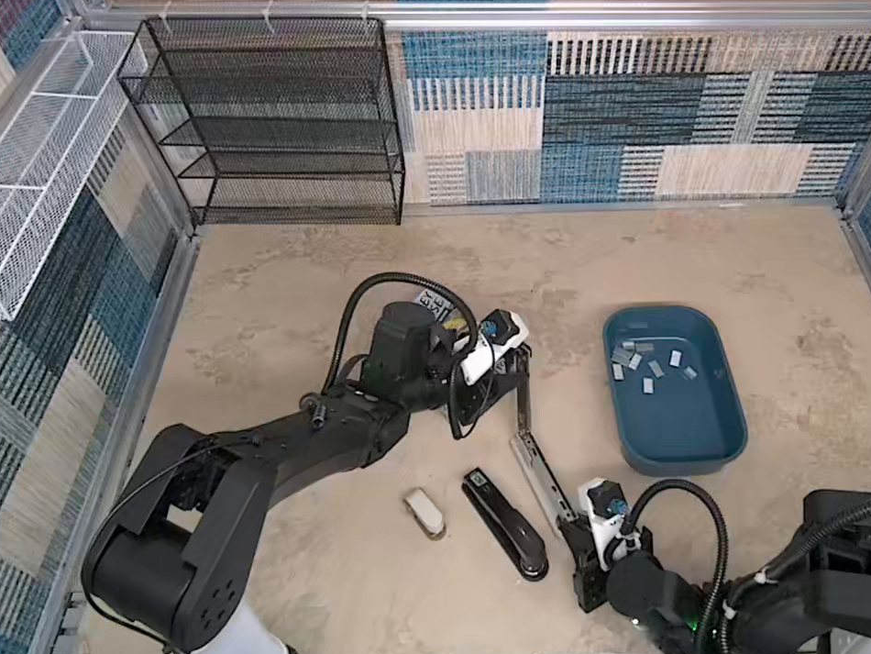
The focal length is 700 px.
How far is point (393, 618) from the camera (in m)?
0.816
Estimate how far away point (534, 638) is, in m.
0.804
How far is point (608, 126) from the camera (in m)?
1.152
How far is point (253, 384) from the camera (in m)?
1.022
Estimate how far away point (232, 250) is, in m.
1.195
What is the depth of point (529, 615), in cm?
82.1
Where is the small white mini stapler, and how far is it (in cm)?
(422, 507), 86.3 cm
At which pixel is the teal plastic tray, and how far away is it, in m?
(678, 397), 0.979 m
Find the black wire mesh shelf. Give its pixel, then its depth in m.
(260, 120), 1.126 m
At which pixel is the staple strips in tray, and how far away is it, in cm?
(629, 353), 103.0 cm
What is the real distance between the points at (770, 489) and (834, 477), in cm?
9.1
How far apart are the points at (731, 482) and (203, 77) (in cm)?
94.7
